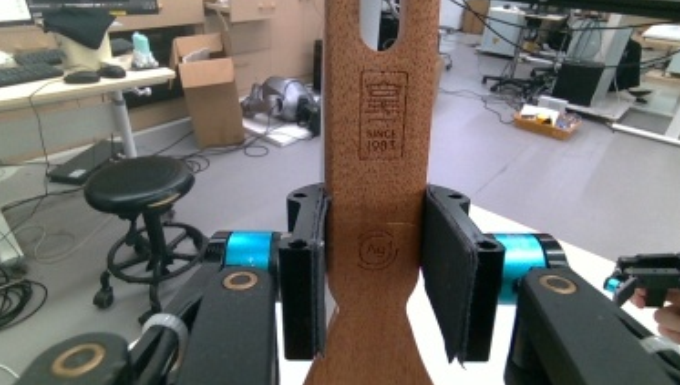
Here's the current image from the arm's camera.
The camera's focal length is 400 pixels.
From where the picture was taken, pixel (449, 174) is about 2.30 m away.
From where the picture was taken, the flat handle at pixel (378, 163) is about 0.09 m away.
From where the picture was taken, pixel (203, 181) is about 2.05 m away.
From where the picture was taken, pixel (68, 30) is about 1.35 m away.
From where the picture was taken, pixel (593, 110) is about 3.29 m away.
